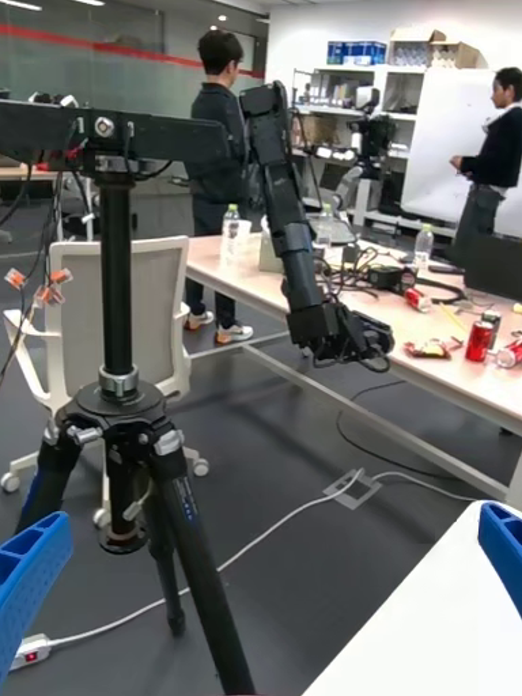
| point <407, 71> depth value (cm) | 616 |
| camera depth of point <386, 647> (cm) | 48 |
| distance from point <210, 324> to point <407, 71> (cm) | 444 |
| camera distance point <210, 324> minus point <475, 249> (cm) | 161 |
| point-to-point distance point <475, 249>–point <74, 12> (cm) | 605 |
